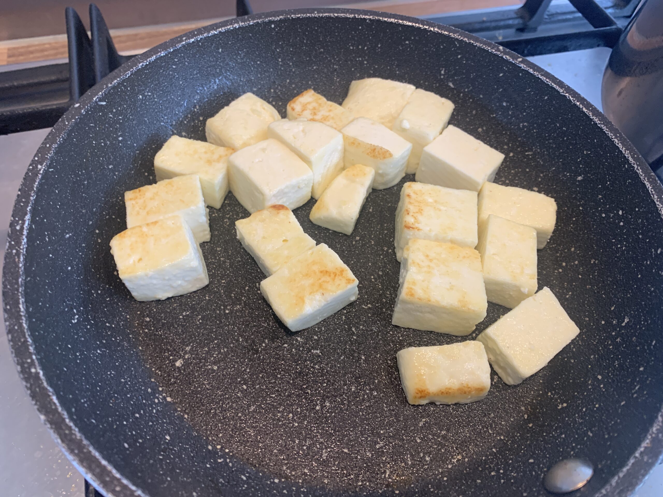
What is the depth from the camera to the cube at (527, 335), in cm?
21.0
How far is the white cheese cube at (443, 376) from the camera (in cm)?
18.6
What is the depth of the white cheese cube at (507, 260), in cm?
21.1
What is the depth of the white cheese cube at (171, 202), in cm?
22.7
